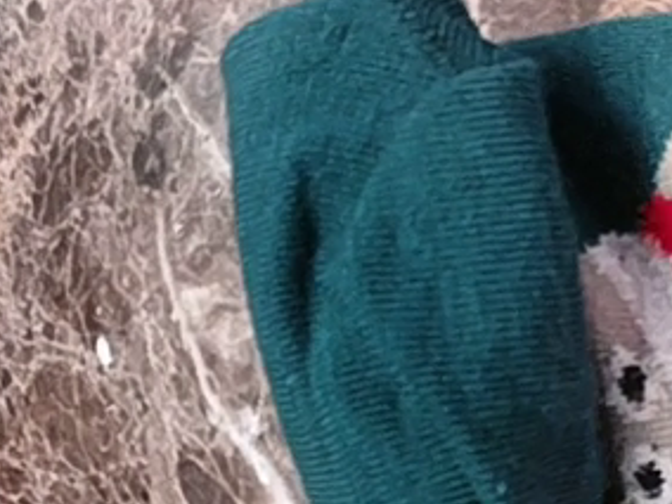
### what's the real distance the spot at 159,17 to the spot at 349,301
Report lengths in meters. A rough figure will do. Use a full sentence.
The spot at 159,17 and the spot at 349,301 are 0.09m apart.

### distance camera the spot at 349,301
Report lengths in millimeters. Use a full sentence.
The spot at 349,301 appears at a camera distance of 75mm.

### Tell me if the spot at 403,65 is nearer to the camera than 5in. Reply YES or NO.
YES

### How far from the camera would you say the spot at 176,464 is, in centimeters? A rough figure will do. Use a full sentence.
Along the camera's viewing axis, the spot at 176,464 is 12cm out.

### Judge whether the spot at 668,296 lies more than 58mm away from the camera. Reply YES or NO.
YES

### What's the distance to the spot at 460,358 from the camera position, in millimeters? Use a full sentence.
Seen from the camera, the spot at 460,358 lies at a depth of 69mm.

